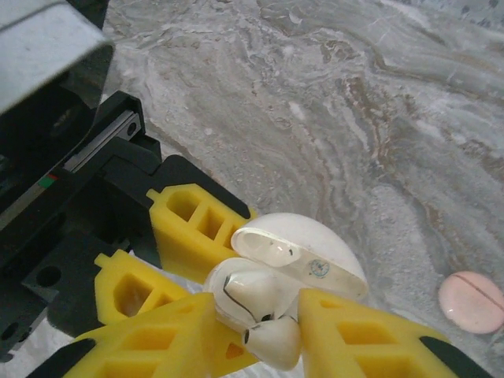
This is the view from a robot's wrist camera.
### From the camera's view, which side of the pink disc should you push, left or right, to slide it toward the earbud located at x=273, y=340?
A. left
B. right
B

### If the robot finishes with the earbud located at x=273, y=340 and moves on to the pink disc, is its sideways motion in the image to the right or left?
A. right
B. left
A

### Does the earbud located at x=273, y=340 miss out on being the more distant of it and the pink disc from the lens?
A. yes
B. no
A

